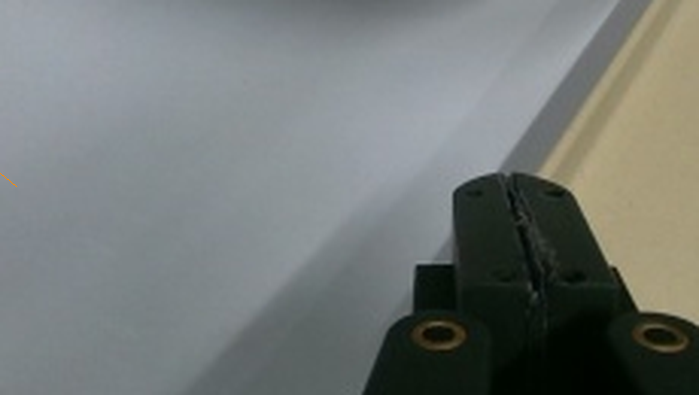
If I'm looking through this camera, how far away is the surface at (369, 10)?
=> The distance from the camera to the surface at (369, 10) is 6.4 in.
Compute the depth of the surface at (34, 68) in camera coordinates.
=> The photo places the surface at (34, 68) at a depth of 5.7 in.
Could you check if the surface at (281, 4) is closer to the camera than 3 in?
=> No.
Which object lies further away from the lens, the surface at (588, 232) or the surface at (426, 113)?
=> Between the surface at (588, 232) and the surface at (426, 113), the one lying at greater depth is the surface at (426, 113).
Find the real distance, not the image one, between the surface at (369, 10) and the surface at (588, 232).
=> The segment joining the surface at (369, 10) and the surface at (588, 232) has a length of 3.8 in.
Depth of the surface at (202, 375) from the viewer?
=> The camera sees the surface at (202, 375) at a depth of 4.6 in.
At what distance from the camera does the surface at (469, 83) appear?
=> From the lens, the surface at (469, 83) is about 6.1 in away.
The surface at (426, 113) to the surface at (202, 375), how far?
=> Going straight from the surface at (426, 113) to the surface at (202, 375) covers 2.8 in.
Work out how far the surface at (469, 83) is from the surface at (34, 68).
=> The straight-line distance between the surface at (469, 83) and the surface at (34, 68) is 3.6 in.
